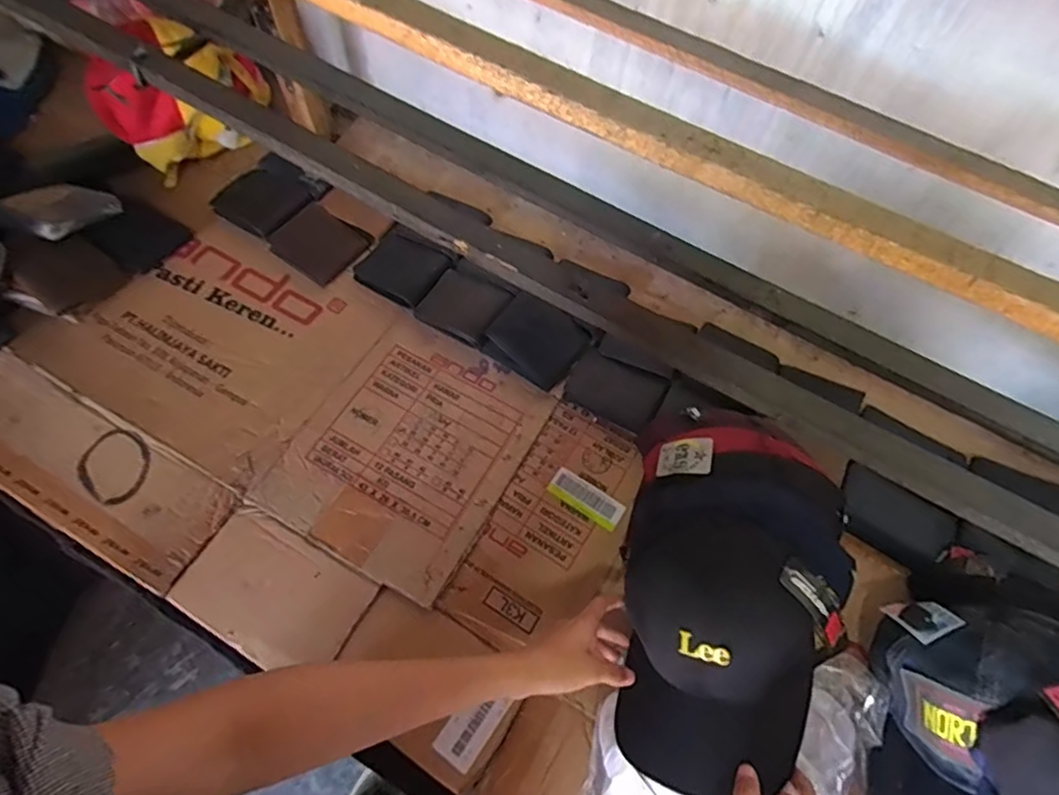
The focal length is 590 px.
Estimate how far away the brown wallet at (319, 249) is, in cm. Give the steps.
Endpoints: (288, 221), (350, 265)
Physical size ≈ 10.9 cm
Apparent size = sqrt((350 - 288)^2 + (265 - 221)^2) = 76 px
Distance = focal length * physical size / apparent size = 590 * 10.9 / 76 = 84.6 cm
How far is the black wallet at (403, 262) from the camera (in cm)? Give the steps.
Endpoints: (426, 240), (378, 293)
Physical size ≈ 10.0 cm
Apparent size = sqrt((426 - 378)^2 + (293 - 240)^2) = 72 px
Distance = focal length * physical size / apparent size = 590 * 10.0 / 72 = 81.9 cm
